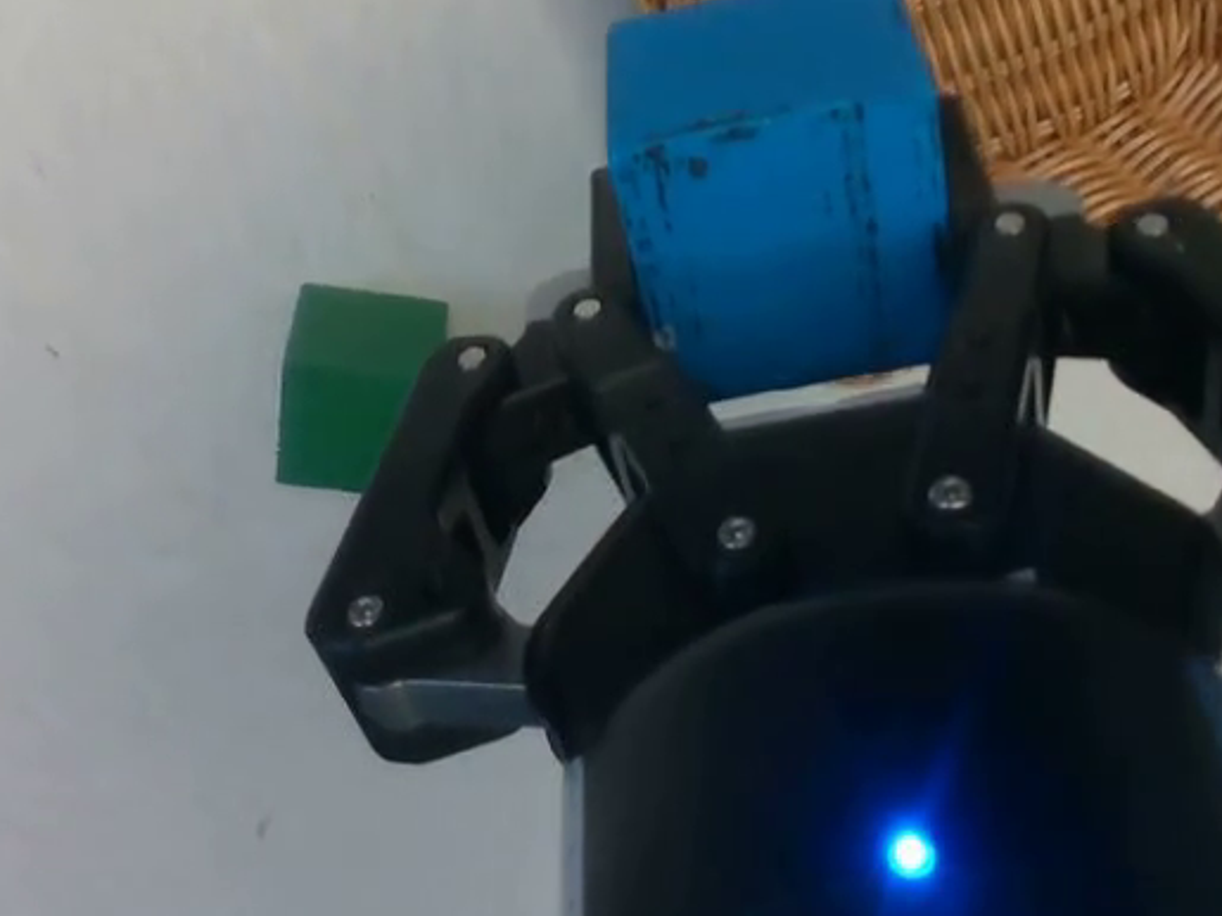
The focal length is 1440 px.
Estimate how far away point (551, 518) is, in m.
0.549
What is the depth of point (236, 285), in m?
0.486
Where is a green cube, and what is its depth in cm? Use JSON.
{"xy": [361, 345], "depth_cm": 46.3}
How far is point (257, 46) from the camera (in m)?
0.442
